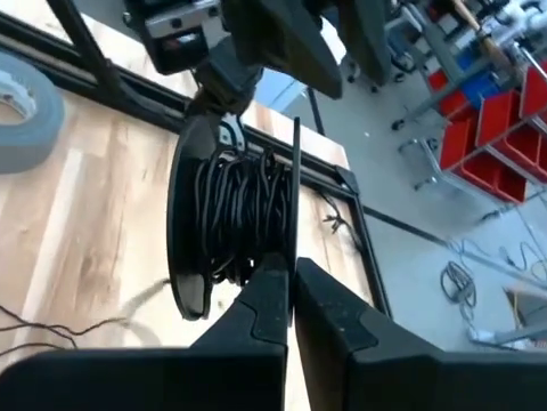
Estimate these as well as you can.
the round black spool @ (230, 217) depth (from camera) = 0.11 metres
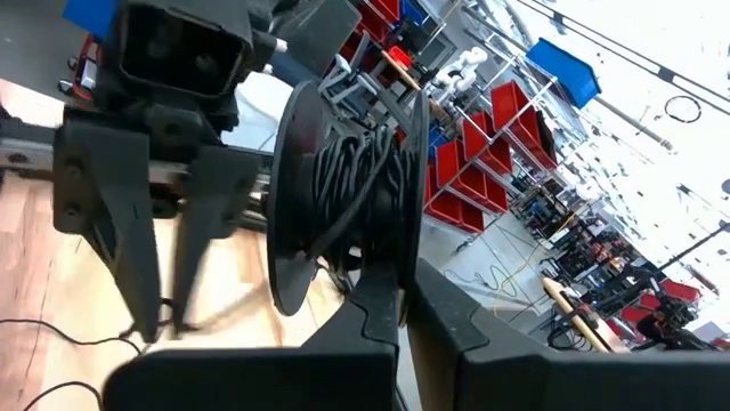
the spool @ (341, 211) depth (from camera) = 0.11 metres
